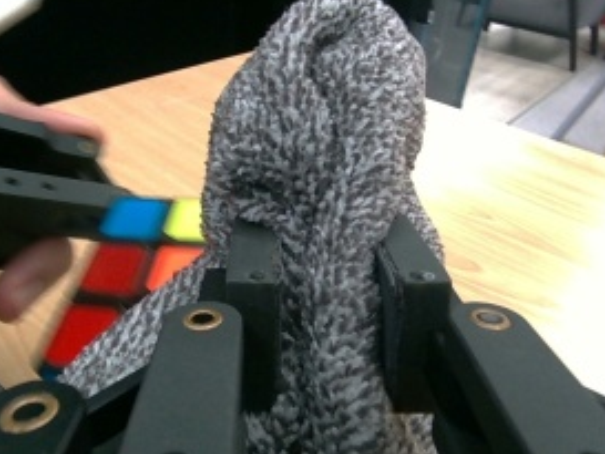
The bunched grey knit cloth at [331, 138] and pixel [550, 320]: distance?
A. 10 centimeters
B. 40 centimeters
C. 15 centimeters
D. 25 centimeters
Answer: D
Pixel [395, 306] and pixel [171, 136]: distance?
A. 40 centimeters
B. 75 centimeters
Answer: A
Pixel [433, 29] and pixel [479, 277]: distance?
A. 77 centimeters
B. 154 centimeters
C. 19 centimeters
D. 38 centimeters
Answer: B
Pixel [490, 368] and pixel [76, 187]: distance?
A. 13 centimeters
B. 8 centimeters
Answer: A
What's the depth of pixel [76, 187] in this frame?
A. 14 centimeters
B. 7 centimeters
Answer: A
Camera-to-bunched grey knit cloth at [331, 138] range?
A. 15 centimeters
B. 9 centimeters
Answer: B
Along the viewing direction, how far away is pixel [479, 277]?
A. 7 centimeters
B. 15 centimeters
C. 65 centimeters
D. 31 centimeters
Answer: D
